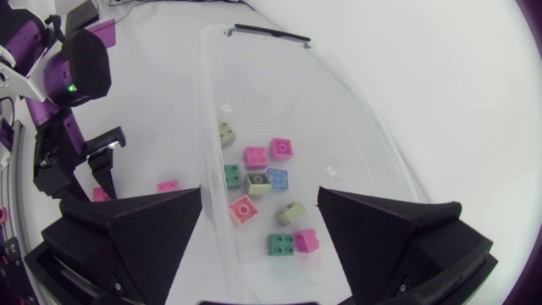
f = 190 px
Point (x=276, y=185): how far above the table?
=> About 0.8 inches
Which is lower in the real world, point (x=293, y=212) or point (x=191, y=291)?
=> Point (x=191, y=291)
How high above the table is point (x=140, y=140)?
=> About 0.0 inches
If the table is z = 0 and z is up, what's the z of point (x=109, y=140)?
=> About 3.5 inches
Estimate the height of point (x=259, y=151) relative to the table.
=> About 0.9 inches
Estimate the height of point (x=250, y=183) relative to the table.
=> About 1.2 inches
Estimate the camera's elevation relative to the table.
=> About 11.0 inches
